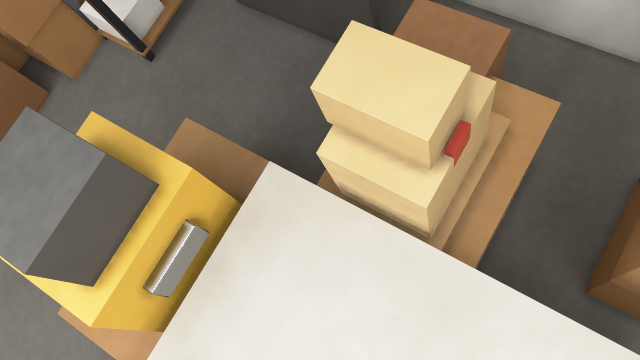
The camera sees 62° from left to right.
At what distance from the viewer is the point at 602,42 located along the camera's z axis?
2.570 metres

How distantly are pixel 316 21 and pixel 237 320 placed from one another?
1.743 meters

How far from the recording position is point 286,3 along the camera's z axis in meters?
2.850

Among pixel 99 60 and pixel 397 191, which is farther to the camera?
pixel 99 60

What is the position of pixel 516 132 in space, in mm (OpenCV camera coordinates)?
(724, -175, 1948)

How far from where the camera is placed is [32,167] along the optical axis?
141.2cm

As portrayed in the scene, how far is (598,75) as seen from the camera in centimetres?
258.6

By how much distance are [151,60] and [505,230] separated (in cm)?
224.1

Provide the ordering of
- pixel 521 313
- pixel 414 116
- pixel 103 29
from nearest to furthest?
pixel 414 116 → pixel 521 313 → pixel 103 29

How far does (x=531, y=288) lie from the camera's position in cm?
236.0

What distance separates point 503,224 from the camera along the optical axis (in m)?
2.470

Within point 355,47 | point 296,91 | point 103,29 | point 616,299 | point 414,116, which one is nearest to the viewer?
point 414,116

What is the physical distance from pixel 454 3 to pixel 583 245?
1.428 meters

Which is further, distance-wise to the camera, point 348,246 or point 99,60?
point 99,60

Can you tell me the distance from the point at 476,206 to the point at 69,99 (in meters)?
2.582

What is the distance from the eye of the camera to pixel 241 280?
1.776 metres

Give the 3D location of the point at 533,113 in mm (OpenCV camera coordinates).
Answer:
(790, -246, 1955)

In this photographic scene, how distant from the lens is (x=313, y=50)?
2987 millimetres

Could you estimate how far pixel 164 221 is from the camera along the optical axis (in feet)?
5.336

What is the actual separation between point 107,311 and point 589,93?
2.328 metres

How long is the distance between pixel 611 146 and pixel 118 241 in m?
2.183

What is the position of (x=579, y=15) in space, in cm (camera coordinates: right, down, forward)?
(122.1, -77.4, 248.8)

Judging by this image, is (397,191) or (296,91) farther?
(296,91)
